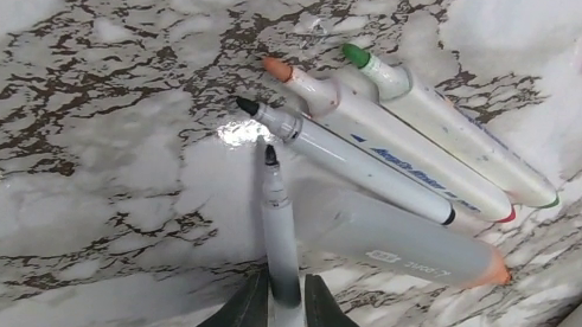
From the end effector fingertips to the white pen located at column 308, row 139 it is 0.049 metres.
